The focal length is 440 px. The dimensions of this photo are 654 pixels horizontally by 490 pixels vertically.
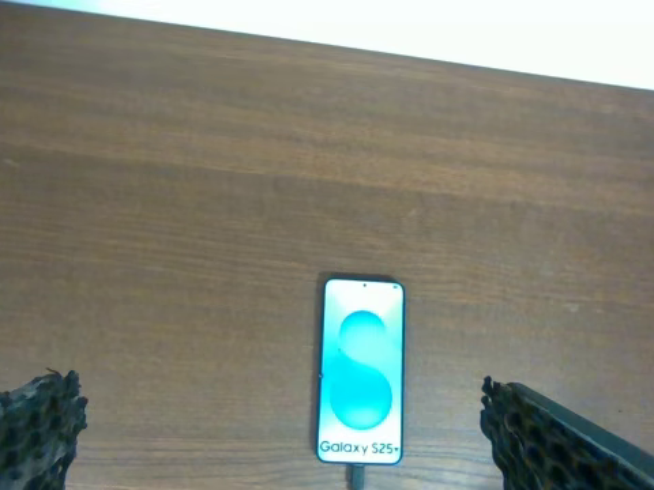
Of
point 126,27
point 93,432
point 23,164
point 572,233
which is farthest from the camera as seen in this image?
point 572,233

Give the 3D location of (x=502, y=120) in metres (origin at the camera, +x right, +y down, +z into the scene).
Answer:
(0.184, -0.132, 0.481)

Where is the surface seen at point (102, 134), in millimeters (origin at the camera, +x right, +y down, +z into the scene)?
(-211, -105, 400)

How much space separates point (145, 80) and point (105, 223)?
0.146 metres

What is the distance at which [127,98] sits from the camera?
41.1 centimetres

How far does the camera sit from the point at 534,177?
1.558 feet

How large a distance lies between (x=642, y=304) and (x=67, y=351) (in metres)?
0.551

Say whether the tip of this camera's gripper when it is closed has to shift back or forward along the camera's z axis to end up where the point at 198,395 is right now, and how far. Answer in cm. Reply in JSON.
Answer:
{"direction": "forward", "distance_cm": 27.9}

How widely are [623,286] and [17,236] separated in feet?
1.918

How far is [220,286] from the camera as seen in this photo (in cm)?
39.4

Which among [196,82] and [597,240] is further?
[597,240]

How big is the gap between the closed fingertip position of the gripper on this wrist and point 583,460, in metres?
0.054

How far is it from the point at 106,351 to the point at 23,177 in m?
0.177

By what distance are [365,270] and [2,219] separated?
0.332 m

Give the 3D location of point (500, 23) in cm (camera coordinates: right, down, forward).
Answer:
(16.4, -21.0, 43.0)

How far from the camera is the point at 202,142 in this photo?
1.366 ft

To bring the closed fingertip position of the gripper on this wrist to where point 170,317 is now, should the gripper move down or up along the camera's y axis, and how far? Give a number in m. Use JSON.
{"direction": "down", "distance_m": 0.030}

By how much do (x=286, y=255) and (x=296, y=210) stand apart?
0.044 meters

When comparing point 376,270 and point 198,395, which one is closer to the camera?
point 198,395

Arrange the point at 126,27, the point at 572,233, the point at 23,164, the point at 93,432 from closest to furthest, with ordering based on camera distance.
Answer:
the point at 93,432 → the point at 23,164 → the point at 126,27 → the point at 572,233

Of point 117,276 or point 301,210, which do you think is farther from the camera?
point 301,210

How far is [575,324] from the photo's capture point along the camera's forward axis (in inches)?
17.76

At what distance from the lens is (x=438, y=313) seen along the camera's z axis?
0.427 meters

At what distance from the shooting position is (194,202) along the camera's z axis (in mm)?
404

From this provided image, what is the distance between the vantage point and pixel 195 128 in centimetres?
41.8

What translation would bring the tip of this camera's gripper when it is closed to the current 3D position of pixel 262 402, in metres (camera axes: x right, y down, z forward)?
(-0.048, 0.103, 0.287)

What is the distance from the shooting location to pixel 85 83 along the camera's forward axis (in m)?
0.406
